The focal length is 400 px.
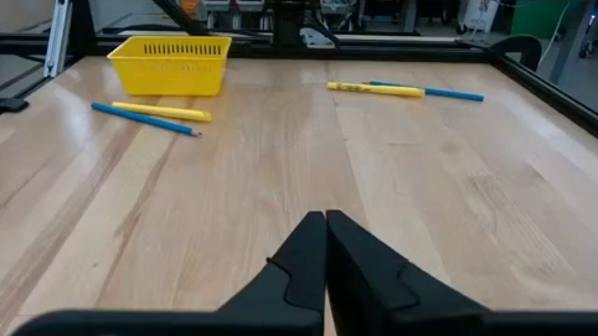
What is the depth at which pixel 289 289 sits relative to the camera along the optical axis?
6.3 centimetres

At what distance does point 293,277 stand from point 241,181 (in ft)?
1.015

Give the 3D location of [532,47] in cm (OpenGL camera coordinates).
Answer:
(41.3, 21.3, -70.9)

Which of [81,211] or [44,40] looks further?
[44,40]

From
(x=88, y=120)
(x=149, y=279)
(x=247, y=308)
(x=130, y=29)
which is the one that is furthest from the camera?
(x=130, y=29)

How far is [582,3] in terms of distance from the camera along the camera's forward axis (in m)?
2.674

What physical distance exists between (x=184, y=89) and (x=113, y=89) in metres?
0.111

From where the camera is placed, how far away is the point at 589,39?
3724 mm

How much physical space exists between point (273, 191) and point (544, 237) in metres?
0.224

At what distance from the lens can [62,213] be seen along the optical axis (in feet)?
1.051

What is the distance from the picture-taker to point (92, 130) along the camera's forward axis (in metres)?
0.446

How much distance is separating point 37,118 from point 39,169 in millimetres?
129

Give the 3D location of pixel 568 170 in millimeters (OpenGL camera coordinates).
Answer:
(275, -2, -415)

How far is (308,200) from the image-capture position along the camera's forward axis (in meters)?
0.352

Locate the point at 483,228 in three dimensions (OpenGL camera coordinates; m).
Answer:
(0.149, -0.049, -0.330)

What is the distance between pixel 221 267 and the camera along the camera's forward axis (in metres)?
0.281

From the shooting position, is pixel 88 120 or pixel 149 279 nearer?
pixel 149 279

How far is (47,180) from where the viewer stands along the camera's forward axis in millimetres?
360

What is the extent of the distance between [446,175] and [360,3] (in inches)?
85.06

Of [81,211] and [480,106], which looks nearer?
[81,211]

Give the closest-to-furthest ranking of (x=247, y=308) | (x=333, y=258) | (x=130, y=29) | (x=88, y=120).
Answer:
(x=247, y=308) → (x=333, y=258) → (x=88, y=120) → (x=130, y=29)

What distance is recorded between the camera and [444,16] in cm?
508.3

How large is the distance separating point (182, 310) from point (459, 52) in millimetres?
658
